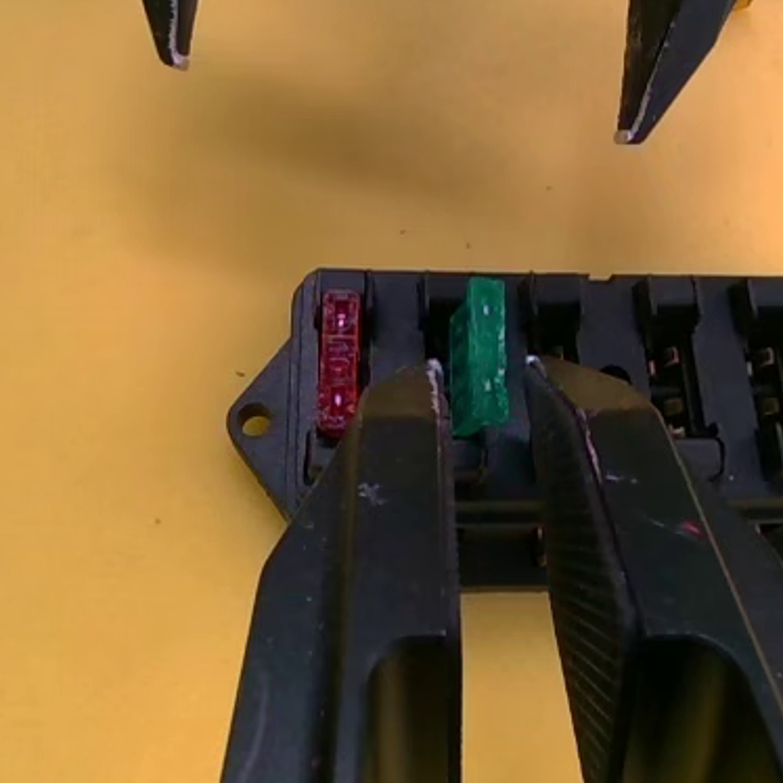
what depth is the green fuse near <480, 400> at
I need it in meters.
0.11 m
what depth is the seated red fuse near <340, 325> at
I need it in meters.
0.12 m
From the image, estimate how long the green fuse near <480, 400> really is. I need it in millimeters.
23 mm
